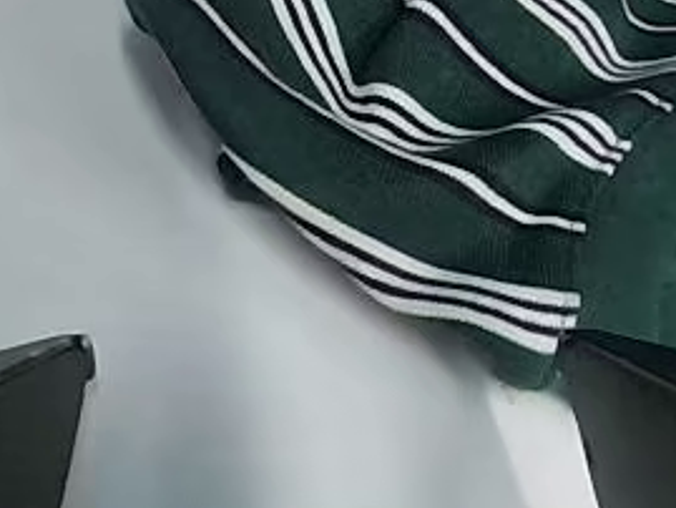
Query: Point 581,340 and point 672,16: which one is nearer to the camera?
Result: point 581,340
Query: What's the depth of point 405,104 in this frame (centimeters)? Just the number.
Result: 15.0
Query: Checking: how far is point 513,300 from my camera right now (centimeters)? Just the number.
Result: 13.0
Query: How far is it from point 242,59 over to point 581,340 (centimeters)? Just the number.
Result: 8.0
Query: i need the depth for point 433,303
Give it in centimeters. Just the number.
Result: 13.3
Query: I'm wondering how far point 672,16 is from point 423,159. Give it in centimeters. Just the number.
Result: 9.5
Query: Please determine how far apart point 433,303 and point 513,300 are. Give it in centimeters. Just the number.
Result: 1.3
